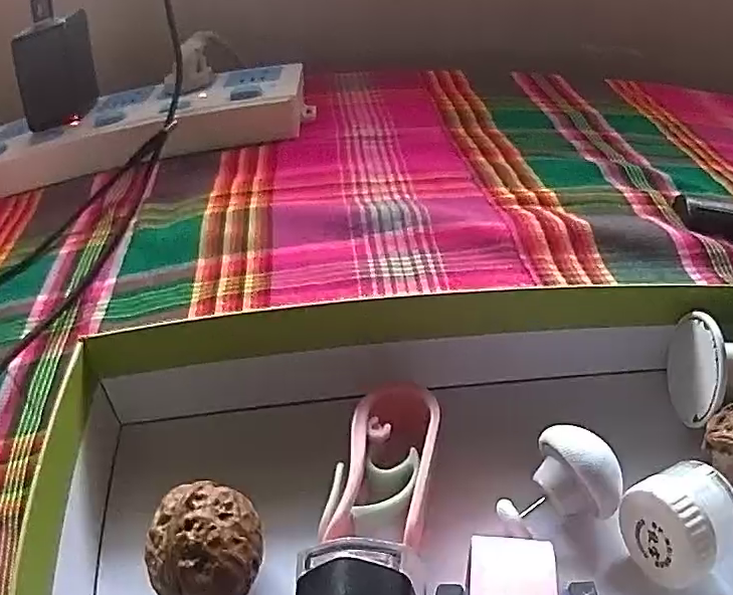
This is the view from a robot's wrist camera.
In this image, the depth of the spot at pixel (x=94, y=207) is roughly thirty centimetres.
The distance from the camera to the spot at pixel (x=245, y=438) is seventeen centimetres.
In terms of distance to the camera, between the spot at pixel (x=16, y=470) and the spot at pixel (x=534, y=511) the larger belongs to the spot at pixel (x=16, y=470).
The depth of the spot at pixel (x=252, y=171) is thirty-one centimetres.
